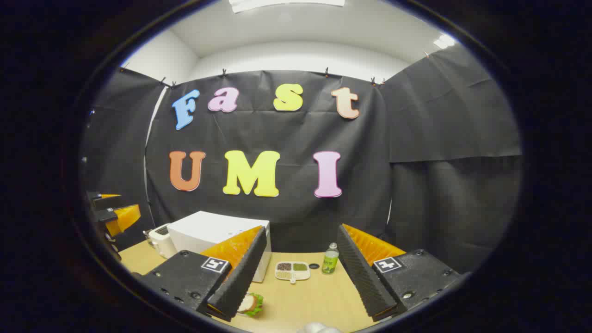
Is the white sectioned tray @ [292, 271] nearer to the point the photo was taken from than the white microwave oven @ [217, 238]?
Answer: No.
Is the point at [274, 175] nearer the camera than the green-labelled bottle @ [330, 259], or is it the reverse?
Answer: The green-labelled bottle @ [330, 259], I think.
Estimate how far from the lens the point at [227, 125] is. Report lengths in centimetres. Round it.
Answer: Approximately 86 cm.
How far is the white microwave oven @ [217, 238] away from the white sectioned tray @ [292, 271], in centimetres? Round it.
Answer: Best guess: 38 cm.
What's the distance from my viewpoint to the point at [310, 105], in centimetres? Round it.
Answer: Depth: 91 cm.
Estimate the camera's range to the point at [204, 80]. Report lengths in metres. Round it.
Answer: Roughly 0.79 m.
